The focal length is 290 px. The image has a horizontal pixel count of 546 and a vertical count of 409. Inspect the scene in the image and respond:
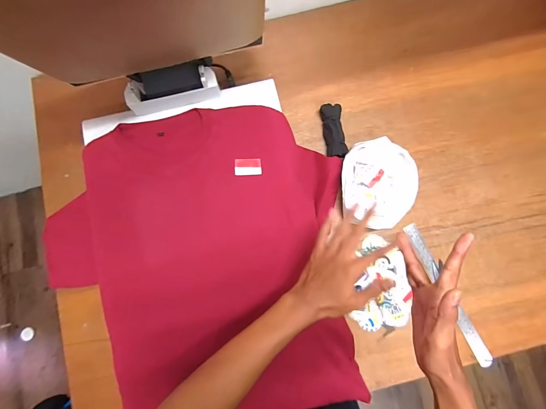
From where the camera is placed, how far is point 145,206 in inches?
22.17

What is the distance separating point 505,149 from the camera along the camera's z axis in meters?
0.688

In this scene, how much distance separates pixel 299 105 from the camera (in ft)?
2.371

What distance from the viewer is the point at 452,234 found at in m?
0.661

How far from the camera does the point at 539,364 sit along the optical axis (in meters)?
1.364

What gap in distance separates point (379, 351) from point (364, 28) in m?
0.773

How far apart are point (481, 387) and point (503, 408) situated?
0.132 m

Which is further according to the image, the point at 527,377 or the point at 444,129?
the point at 527,377

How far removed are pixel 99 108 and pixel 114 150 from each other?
309 mm

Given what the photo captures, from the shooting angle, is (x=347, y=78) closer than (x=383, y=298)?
No

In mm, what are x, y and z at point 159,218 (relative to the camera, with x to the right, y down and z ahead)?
(-224, 28, 578)

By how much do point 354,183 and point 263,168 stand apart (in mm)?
220

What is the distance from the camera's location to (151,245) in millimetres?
576

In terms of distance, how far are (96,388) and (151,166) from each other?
19.57 inches

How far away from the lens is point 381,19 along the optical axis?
0.759m

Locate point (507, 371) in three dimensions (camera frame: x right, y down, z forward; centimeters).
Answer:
(108.2, 77.3, 136.6)

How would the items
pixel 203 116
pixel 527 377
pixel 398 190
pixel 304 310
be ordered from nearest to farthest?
pixel 304 310, pixel 203 116, pixel 398 190, pixel 527 377

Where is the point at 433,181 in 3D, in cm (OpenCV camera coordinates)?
(37.2, -5.4, 68.5)

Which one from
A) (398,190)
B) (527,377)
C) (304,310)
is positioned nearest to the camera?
(304,310)

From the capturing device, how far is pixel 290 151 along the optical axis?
0.618 metres

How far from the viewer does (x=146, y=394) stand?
0.542 meters

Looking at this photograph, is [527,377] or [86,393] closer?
[86,393]

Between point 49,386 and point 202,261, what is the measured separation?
4.652 ft
